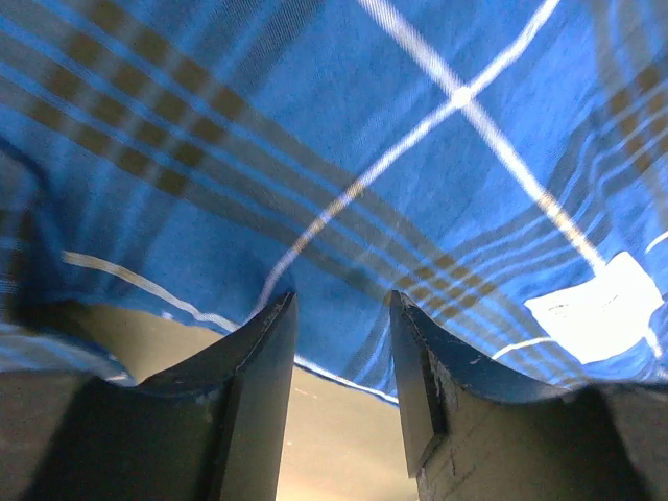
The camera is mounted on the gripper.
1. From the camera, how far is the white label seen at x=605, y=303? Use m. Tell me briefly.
I'd estimate 0.176 meters.
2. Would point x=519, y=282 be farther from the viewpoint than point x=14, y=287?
yep
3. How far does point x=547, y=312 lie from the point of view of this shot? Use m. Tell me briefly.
Somewhere near 0.180 meters.
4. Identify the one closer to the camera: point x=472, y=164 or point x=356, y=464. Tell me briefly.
Point x=472, y=164, I think.
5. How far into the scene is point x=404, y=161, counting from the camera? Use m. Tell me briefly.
The depth is 0.123 meters.
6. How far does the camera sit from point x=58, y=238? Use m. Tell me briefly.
I'd say 0.116 meters.
